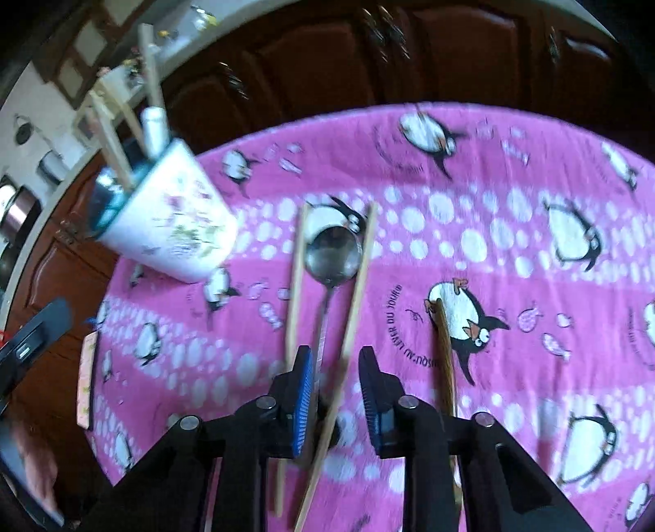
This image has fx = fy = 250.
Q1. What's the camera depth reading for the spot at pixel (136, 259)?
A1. It's roughly 17.2 cm from the lens.

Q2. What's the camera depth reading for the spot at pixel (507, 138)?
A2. It's roughly 12.7 cm from the lens.

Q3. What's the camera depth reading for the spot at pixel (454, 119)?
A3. It's roughly 14.3 cm from the lens.

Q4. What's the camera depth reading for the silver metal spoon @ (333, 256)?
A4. It's roughly 16.9 cm from the lens.

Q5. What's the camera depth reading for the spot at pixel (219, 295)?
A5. It's roughly 20.3 cm from the lens.

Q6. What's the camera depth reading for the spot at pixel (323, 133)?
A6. It's roughly 18.8 cm from the lens.

